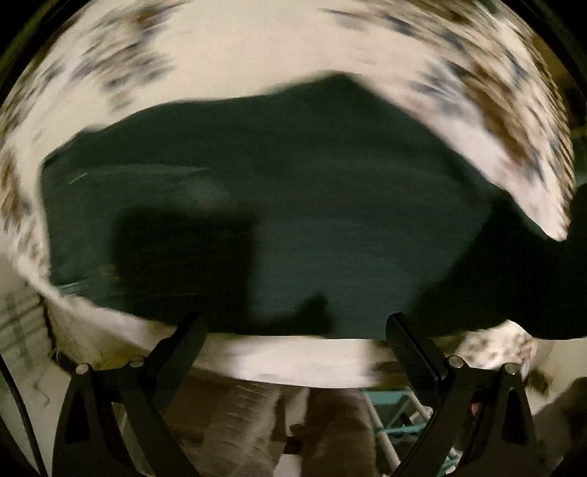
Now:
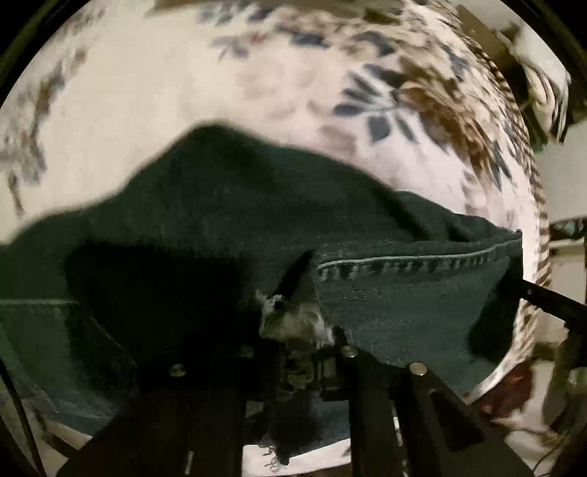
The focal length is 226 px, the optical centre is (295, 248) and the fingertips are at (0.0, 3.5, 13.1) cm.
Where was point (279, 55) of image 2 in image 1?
[377, 34]
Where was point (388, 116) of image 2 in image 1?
[454, 101]
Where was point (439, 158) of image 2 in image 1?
[486, 142]
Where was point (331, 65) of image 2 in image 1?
[414, 51]
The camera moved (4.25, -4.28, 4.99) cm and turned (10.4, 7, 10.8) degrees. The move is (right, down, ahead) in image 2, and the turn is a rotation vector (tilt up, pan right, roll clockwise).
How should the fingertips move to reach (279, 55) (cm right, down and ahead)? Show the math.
Same point in image 1: (377, 34)
Lens distortion: too large to triangulate
Depth by eye: about 16.2 cm
Right of the camera: about -1.6 cm
Down from the camera: about -19.1 cm
From the fingertips = (right, down, depth) - fingertips = (-1.6, -19.1, 16.2) - (0.0, 3.5, 13.1) = (-1.6, -22.6, 3.1) cm
Would the fingertips close on that exact spot? no
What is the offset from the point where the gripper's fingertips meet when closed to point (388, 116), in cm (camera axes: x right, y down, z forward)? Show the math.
Same point in image 1: (454, 101)
Lens distortion: too large to triangulate
Depth by eye: about 16.8 cm
Right of the camera: about 8.5 cm
Down from the camera: about -12.1 cm
From the fingertips = (right, down, depth) - fingertips = (8.5, -12.1, 16.8) - (0.0, 3.5, 13.1) = (8.5, -15.6, 3.7) cm
Would the fingertips close on that exact spot? no
